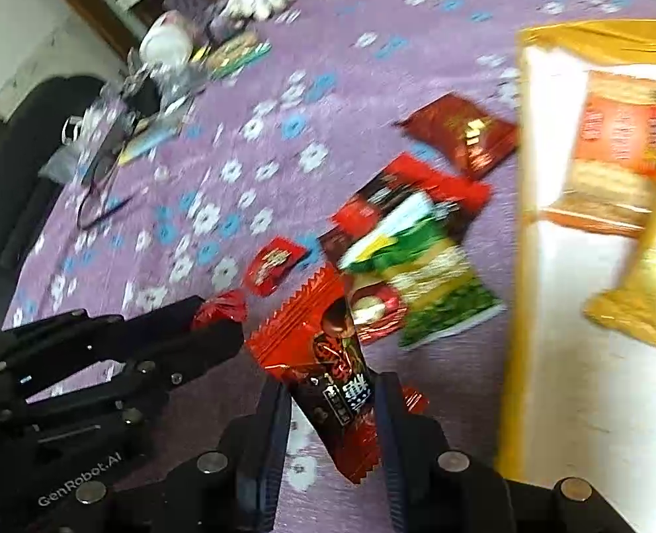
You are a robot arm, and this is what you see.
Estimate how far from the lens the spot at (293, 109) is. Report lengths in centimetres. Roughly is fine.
Approximately 33cm
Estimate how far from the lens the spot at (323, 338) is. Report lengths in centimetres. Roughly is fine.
Approximately 11cm
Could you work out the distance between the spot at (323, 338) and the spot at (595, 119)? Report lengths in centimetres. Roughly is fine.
Approximately 20cm
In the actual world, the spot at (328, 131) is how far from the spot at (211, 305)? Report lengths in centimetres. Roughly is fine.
Approximately 19cm
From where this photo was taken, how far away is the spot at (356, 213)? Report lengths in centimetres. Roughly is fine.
Approximately 24cm
